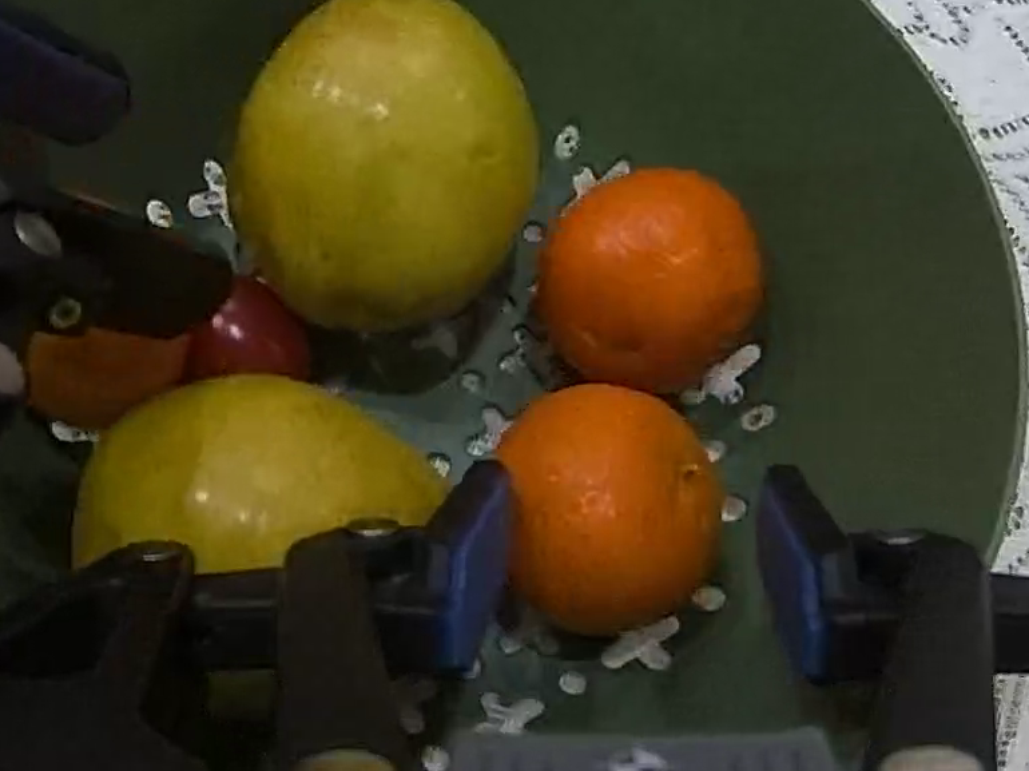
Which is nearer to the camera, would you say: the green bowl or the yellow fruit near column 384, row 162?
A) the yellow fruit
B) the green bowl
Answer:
A) the yellow fruit
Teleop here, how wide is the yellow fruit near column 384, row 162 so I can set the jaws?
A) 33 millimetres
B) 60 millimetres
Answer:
B) 60 millimetres
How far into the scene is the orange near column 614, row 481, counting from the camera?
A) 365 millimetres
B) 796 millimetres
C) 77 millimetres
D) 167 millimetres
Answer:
D) 167 millimetres
